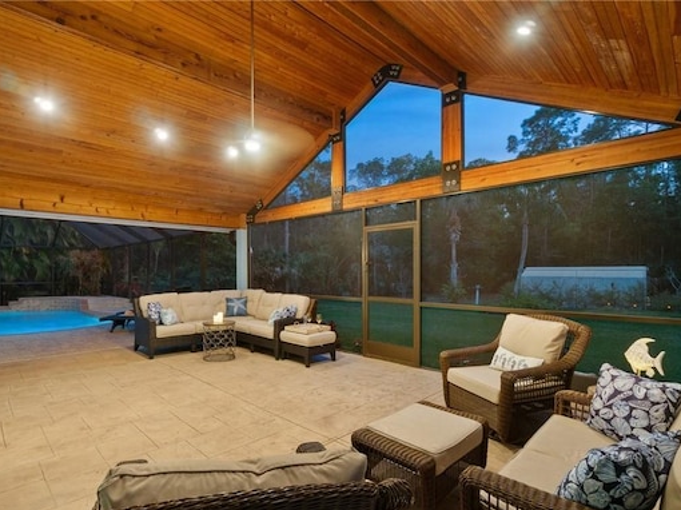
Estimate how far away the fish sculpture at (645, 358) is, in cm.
250.8
